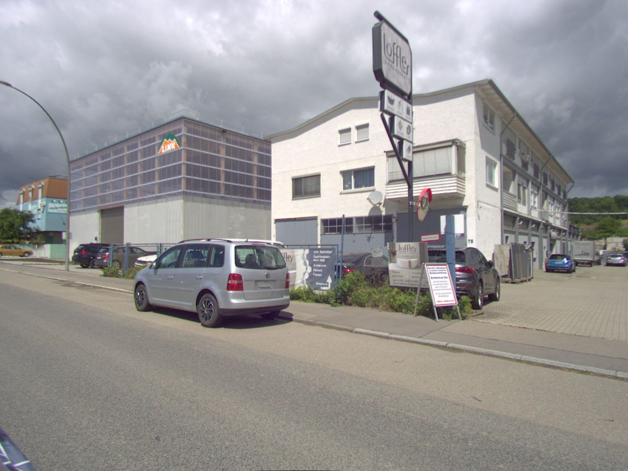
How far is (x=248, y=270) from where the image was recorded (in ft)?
23.4

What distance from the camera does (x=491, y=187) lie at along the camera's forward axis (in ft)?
71.8

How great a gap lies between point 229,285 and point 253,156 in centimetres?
3415

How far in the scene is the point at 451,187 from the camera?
744 inches

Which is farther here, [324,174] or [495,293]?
[324,174]

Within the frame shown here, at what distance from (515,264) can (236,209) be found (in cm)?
2555

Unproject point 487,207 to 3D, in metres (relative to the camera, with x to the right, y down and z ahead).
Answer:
(9.21, -1.43, 21.15)

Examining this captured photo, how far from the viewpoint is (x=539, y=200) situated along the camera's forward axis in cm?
3419

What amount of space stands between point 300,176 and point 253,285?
19958 millimetres

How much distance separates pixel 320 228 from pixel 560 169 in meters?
29.2

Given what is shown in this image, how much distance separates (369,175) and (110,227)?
3192 cm

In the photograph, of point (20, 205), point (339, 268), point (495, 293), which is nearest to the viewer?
point (339, 268)

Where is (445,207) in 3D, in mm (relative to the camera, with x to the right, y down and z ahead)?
(6763, -1403, 20432)

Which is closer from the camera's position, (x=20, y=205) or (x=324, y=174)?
(x=324, y=174)

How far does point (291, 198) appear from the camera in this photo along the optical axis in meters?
26.9

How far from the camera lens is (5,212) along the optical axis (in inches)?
2100

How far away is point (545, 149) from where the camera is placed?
107 feet

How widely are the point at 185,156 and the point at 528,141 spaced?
27.4m

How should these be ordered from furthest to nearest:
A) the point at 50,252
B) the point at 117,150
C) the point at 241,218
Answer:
the point at 50,252, the point at 117,150, the point at 241,218

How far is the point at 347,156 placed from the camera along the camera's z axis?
24.2 metres

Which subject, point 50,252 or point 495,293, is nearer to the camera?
point 495,293

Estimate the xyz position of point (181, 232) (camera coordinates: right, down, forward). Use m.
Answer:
(-11.35, -0.27, 33.19)

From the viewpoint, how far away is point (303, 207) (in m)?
26.4
